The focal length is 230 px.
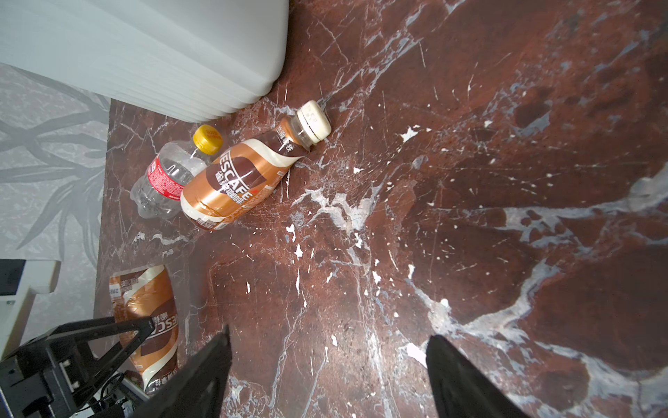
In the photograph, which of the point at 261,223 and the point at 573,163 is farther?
the point at 261,223

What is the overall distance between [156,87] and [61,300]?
0.631 meters

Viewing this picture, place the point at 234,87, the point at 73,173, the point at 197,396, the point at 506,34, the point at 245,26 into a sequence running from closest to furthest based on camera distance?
the point at 197,396 < the point at 506,34 < the point at 245,26 < the point at 234,87 < the point at 73,173

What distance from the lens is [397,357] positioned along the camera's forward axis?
0.585 ft

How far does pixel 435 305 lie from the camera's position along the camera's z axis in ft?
0.550

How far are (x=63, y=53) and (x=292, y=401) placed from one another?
331 mm

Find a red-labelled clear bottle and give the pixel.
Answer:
[164, 181]

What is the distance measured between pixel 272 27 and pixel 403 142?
16.6 cm

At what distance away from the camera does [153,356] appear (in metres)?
0.261

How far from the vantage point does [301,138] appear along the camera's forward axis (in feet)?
0.712

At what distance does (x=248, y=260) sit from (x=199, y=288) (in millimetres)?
105

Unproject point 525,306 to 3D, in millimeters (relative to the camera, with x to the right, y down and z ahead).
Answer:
(121, 54, 142)

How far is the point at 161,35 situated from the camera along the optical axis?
168mm

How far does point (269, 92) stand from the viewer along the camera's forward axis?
0.276 meters

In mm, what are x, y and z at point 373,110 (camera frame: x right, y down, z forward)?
(42, -81, 204)

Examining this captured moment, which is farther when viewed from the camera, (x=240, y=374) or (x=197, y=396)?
(x=240, y=374)

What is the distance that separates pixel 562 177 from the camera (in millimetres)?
138

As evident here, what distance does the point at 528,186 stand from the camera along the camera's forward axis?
146mm
